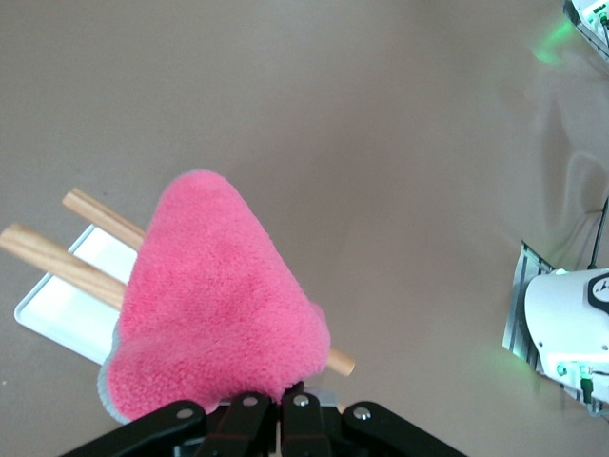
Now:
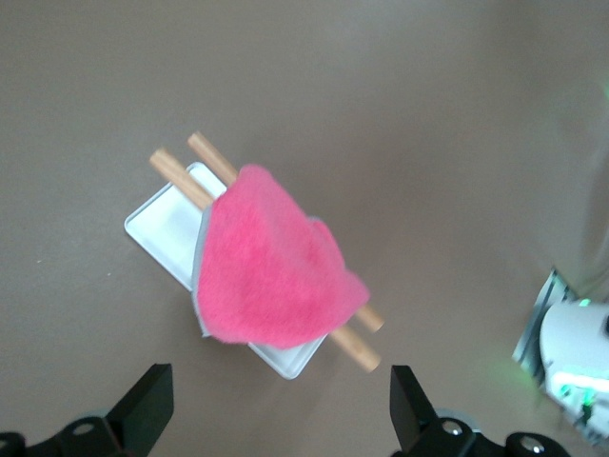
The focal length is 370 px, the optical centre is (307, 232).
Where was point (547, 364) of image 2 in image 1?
[538, 344]
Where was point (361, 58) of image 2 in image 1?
[278, 60]
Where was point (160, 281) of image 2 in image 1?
[78, 372]
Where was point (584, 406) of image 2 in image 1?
[584, 380]
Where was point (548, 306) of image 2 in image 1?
[526, 282]
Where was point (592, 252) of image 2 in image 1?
[555, 216]
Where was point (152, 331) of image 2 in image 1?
[78, 439]
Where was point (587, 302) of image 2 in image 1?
[563, 271]
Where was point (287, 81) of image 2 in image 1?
[198, 100]
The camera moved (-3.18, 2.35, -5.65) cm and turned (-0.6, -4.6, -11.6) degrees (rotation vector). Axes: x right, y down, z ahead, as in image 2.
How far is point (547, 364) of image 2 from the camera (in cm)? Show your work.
Same point in image 1: (538, 344)
Lens distortion: small
Corrected for the turn = (538, 344) rotated by (0.6, 4.6, 11.6) degrees = (551, 395)
Parallax in y = 395 − 364 = 31 px
Pixels from centre = 395 − 232 = 163 px
Depth = (focal length × move down − pixels from centre × move ahead) ÷ parallax = (370 × 2.35 − 163 × (-5.65)) ÷ 31 = (869.5 − (-920.95)) ÷ 31 = 1790.45 ÷ 31 = 57.8 cm
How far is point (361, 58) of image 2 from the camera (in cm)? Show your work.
Same point in image 1: (278, 60)
Lens distortion: small
Corrected for the turn = (278, 60) rotated by (0.6, 4.6, 11.6) degrees = (343, 56)
Parallax in x = 343 − 361 = -18 px
Pixels from centre = 343 − 307 = 36 px
Depth = (focal length × move right − pixels from centre × move ahead) ÷ parallax = (370 × (-3.18) − 36 × (-5.65)) ÷ (-18) = (-1176.6 − (-203.4)) ÷ (-18) = -973.2 ÷ (-18) = 54.1 cm
